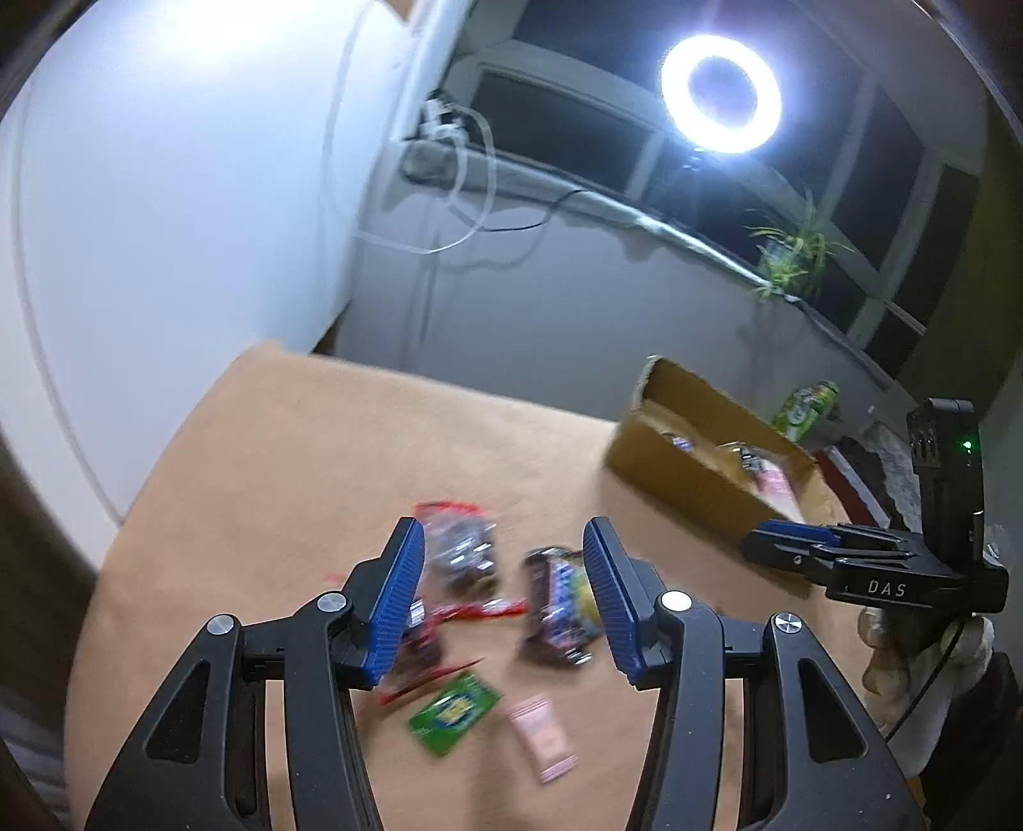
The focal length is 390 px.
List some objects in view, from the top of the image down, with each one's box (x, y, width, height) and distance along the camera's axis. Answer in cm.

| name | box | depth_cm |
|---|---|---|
| white power adapter | [419, 98, 50, 46] | 63.2 |
| green potted plant | [747, 190, 105, 109] | 60.2 |
| cardboard box | [605, 357, 243, 188] | 42.9 |
| green plastic package | [772, 381, 67, 61] | 84.1 |
| clear plastic bag | [415, 501, 84, 99] | 21.0 |
| clear plastic bag | [381, 596, 64, 100] | 15.6 |
| green snack packet | [408, 672, 92, 85] | 14.6 |
| pink plastic package | [508, 696, 70, 88] | 14.6 |

